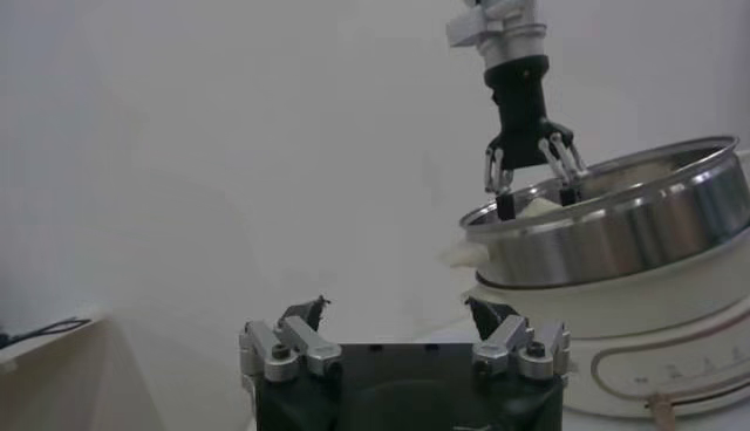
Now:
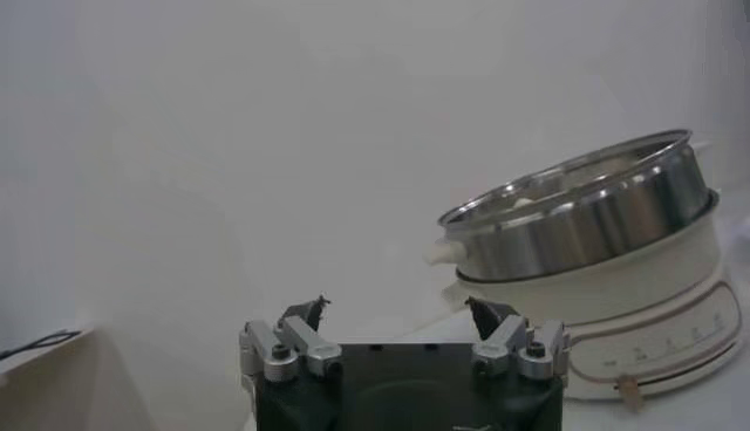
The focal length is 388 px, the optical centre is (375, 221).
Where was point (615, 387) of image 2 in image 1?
[646, 405]
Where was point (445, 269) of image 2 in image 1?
[465, 273]
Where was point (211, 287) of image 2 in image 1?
[222, 281]
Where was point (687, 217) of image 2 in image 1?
[730, 230]
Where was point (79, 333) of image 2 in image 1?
[88, 321]
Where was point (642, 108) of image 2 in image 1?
[670, 115]
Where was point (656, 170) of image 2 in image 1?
[698, 179]
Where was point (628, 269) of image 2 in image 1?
[664, 282]
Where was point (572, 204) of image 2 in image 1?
[604, 211]
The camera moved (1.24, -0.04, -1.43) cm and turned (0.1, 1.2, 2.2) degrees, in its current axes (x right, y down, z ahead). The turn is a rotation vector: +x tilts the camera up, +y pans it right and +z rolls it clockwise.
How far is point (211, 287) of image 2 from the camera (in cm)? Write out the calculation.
In image 1: (222, 281)
Lens distortion: small
Corrected for the turn = (222, 281) rotated by (-0.1, -1.2, -2.2) degrees = (215, 288)
Shift in x = 215 - 211 = 4 px, too small to triangulate
Depth ≈ 69.8 cm
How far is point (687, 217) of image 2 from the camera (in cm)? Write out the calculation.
In image 1: (730, 230)
Lens distortion: small
Corrected for the turn = (730, 230) rotated by (-0.1, -1.2, -2.2) degrees = (715, 217)
Shift in x = 715 - 687 = 28 px
Pixels from centre = 715 - 375 = 340 px
Depth = (focal length · move right - pixels from centre · move ahead) / shift = (388 · 1.24 - 340 · (-1.43)) / 28 = (481.12 - (-486.2)) / 28 = 967.32 / 28 = 34.5 cm
